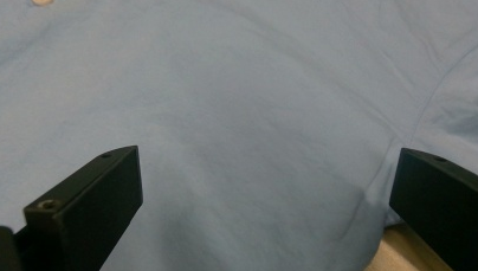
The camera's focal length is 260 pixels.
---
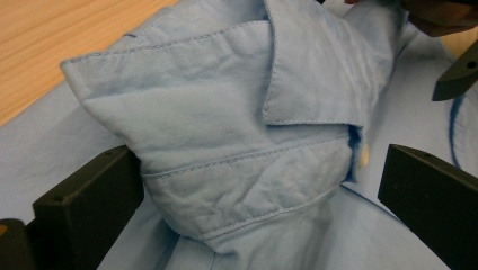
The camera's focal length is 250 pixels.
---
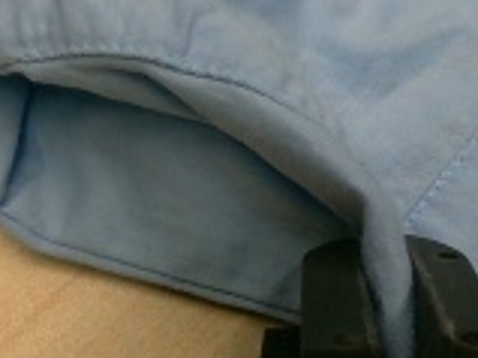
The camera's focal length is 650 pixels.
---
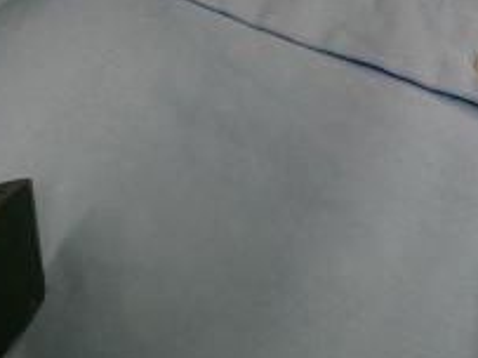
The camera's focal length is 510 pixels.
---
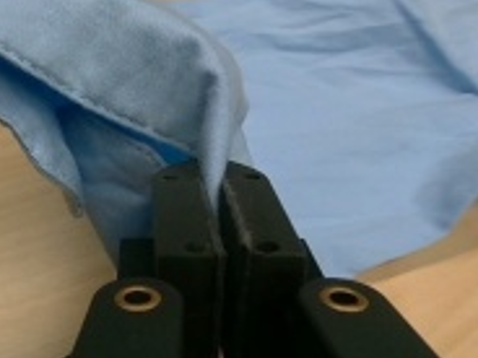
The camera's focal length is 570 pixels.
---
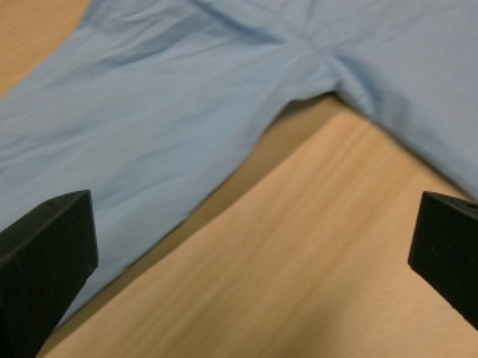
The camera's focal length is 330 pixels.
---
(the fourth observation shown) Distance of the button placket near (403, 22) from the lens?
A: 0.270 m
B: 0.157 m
B

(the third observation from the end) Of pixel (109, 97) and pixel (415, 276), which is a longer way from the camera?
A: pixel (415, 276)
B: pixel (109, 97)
B

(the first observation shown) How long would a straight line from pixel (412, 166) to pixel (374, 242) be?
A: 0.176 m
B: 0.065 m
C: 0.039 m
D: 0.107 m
C

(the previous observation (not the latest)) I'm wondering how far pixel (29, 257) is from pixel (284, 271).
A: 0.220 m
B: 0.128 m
B

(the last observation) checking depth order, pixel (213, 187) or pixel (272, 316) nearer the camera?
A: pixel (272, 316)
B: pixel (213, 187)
A

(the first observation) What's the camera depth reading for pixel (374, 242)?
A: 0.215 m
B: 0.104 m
B

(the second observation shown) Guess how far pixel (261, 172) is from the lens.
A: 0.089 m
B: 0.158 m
A

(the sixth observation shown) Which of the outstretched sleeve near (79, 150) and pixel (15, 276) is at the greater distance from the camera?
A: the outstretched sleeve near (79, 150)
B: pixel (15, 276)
A

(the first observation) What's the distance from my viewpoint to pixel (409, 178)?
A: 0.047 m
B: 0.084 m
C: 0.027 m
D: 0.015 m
B

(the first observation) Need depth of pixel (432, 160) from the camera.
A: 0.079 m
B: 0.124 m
A

